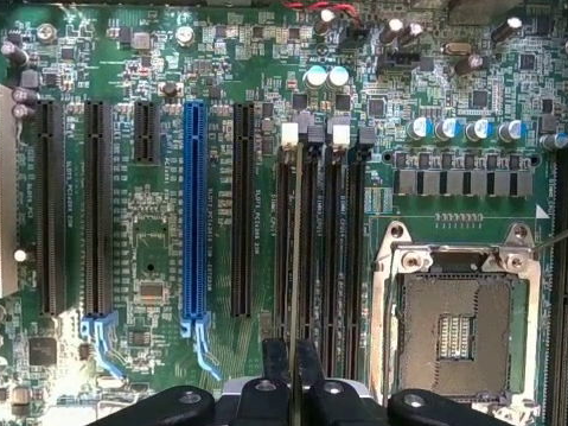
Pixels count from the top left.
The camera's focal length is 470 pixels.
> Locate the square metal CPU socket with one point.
x=454, y=318
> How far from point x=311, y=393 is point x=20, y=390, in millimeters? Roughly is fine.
144 millimeters
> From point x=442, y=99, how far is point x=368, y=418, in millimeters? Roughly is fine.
154 millimeters
